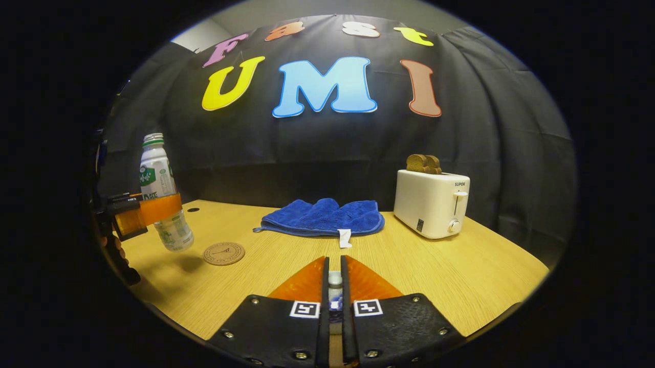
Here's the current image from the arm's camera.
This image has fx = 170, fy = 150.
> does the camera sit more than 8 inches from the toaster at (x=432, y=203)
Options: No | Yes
Yes
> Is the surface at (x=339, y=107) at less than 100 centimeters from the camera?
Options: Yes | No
Yes
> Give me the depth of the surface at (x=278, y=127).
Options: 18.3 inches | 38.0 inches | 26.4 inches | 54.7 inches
18.3 inches
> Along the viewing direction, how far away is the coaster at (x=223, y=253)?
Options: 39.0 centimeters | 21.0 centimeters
21.0 centimeters
